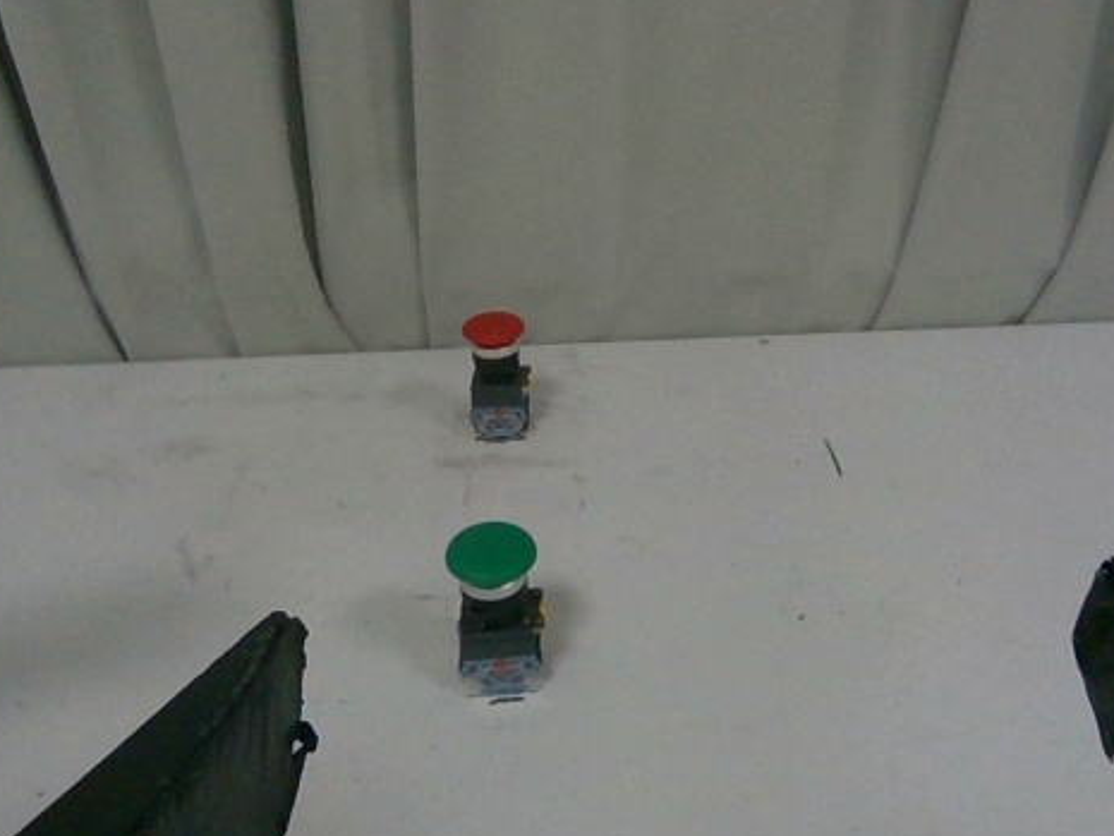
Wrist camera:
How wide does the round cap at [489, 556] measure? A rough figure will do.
roughly 4 centimetres
